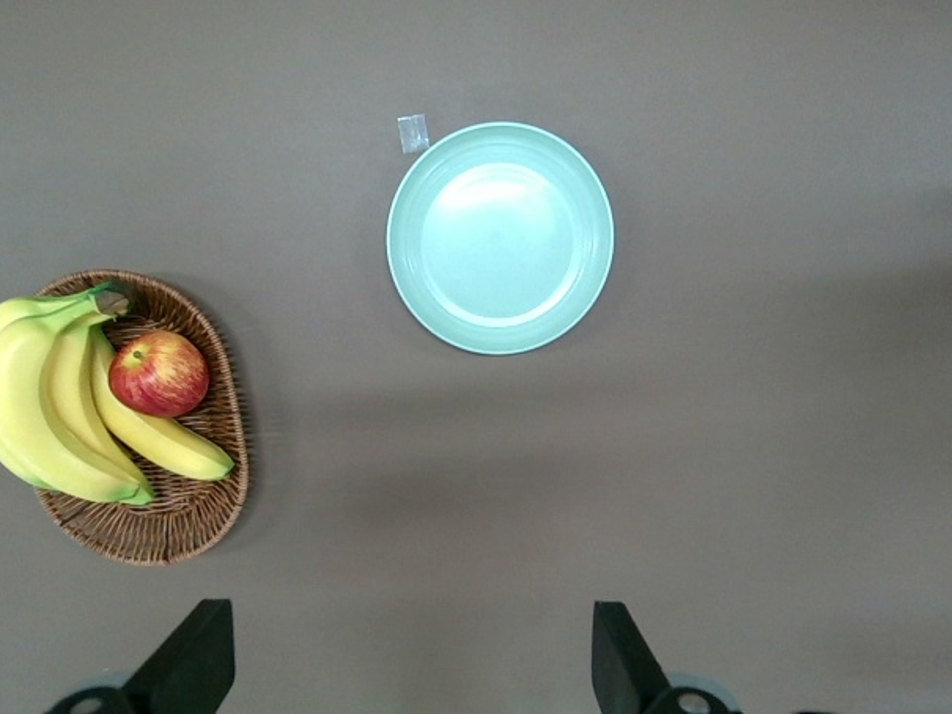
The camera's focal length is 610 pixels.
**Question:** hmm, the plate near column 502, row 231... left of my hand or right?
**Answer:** Right

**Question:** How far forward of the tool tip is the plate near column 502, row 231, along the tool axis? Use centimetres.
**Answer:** 39.8 centimetres

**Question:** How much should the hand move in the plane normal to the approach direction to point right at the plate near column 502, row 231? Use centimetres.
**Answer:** 5.4 centimetres to the right, 16.4 centimetres up

